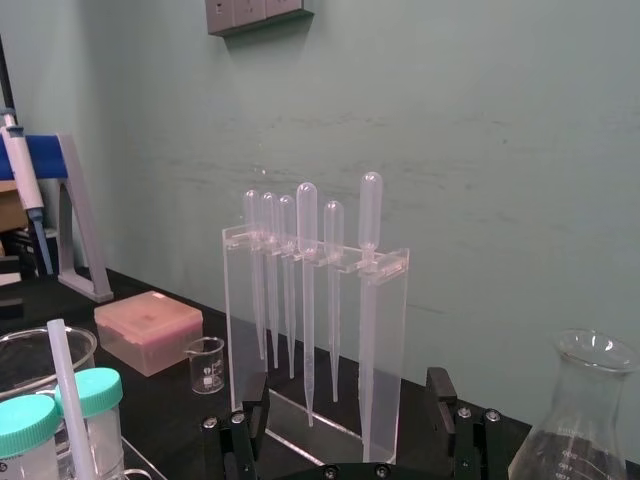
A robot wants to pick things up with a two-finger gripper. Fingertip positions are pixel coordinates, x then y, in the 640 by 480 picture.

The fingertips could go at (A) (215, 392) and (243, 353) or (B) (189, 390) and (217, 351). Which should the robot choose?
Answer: B

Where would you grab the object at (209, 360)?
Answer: [[177, 375], [235, 364]]

